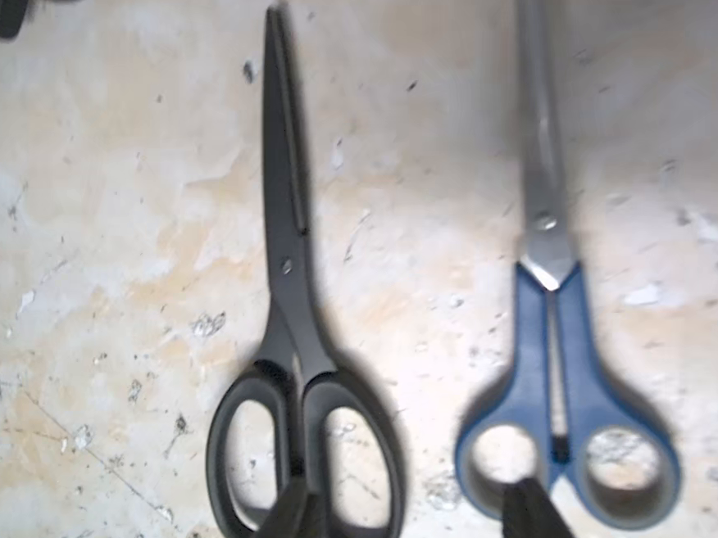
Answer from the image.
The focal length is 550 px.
1. For this image, determine the depth of the long black scissors at [283, 228].
a) 0.181m
b) 0.284m
a) 0.181m
2. For this image, determine the depth of point [305, 97].
a) 0.352m
b) 0.173m
b) 0.173m
3. what depth is point [661, 501] at
a) 0.171m
b) 0.036m
c) 0.079m
a) 0.171m
4. Checking: how far is point [643, 214] from my camera right now?
a) 0.045m
b) 0.284m
c) 0.083m
d) 0.153m
d) 0.153m
5. Of point [670, 362] and point [79, 318], is the latter farther from the camera?
a) No
b) Yes
b) Yes
6. Work out how far point [612, 26] is from the camera's viewpoint.
a) 0.033m
b) 0.068m
c) 0.143m
d) 0.299m
c) 0.143m
7. Please report the distance between the lens and point [321, 515].
a) 0.119m
b) 0.068m
c) 0.366m
d) 0.209m
d) 0.209m
